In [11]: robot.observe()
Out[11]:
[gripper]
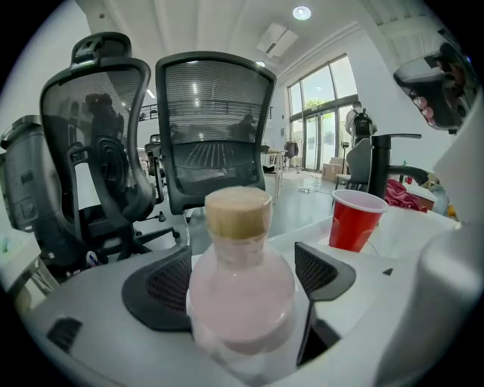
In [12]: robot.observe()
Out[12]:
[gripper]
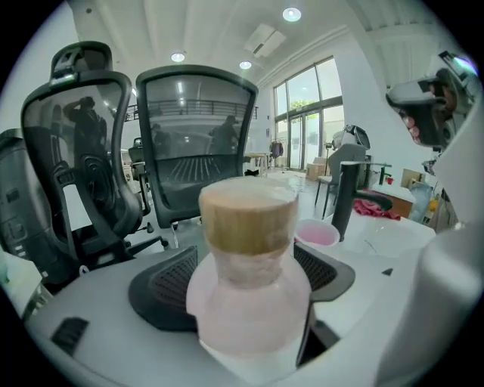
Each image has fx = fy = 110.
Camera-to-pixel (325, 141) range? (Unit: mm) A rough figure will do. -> 3245
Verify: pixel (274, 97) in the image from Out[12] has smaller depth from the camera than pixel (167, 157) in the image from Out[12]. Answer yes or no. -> no
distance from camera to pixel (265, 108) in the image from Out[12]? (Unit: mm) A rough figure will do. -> 4794
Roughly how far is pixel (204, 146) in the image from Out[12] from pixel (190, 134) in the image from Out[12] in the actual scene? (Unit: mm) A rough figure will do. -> 75
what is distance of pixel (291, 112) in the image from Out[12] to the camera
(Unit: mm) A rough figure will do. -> 4021
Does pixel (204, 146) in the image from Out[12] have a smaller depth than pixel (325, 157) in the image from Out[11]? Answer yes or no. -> yes
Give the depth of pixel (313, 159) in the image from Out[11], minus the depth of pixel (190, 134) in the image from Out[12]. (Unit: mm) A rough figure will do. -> 3697
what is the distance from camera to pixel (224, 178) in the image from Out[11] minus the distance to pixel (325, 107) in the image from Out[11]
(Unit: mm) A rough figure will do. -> -2485
